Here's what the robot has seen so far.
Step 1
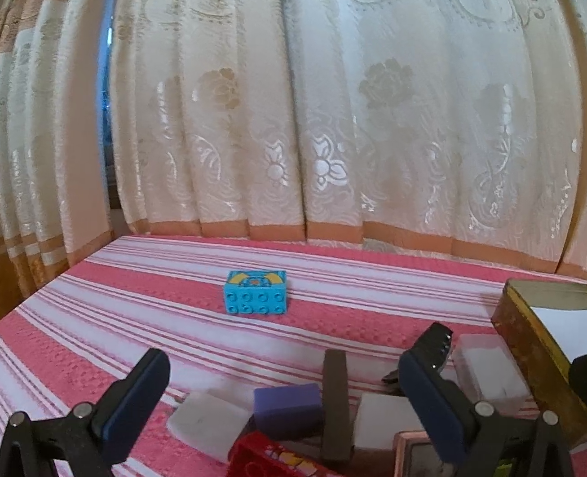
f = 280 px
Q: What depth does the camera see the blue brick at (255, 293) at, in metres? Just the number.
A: 0.269
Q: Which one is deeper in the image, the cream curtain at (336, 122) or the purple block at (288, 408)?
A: cream curtain
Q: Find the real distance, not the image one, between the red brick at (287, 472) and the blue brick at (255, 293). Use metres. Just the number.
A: 0.186
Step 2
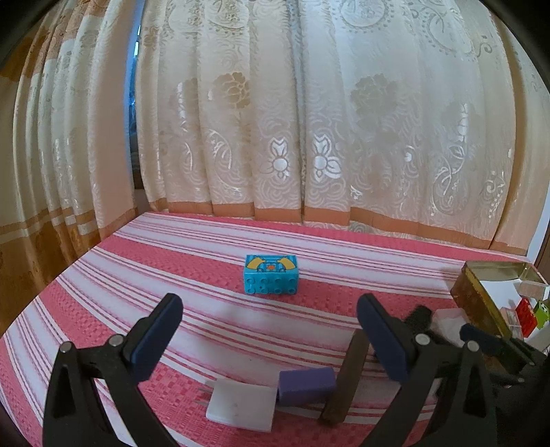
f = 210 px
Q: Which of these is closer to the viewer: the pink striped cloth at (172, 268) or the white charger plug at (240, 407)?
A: white charger plug
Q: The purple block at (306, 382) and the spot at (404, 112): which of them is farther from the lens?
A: spot at (404, 112)
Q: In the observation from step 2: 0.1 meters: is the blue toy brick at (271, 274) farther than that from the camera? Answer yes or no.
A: Yes.
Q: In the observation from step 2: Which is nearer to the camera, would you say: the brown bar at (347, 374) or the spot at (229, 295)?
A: brown bar at (347, 374)
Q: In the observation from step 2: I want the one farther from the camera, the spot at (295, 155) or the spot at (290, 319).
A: spot at (295, 155)
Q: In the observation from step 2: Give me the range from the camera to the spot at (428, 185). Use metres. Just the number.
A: 0.316
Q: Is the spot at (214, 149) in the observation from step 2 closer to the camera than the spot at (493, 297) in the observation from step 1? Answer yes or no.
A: No.
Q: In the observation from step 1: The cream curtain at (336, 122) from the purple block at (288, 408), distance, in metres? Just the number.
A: 0.341
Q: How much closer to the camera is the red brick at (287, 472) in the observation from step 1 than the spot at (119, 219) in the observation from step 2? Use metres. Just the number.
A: 0.305
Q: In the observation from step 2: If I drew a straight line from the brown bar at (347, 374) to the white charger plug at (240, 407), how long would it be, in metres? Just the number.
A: 0.084
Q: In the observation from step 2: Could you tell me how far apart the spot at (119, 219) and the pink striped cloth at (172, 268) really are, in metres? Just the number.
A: 0.251
